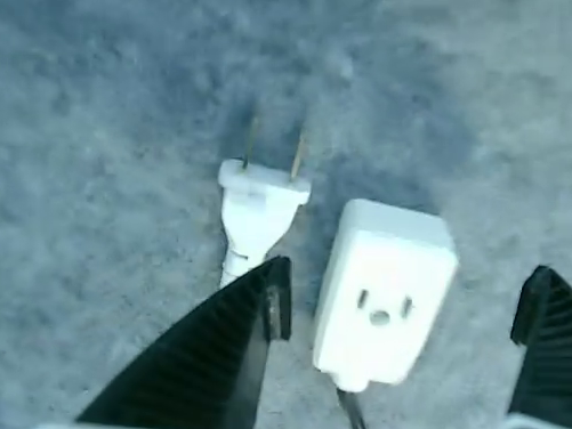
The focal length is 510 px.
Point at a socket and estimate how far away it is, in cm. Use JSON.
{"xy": [384, 289], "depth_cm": 13.1}
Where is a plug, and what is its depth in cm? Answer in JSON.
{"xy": [259, 212], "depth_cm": 13.3}
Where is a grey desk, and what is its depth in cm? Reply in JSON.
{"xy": [550, 45], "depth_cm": 13.3}
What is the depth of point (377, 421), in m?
0.173
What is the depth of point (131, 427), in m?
0.077
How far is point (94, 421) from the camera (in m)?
0.077
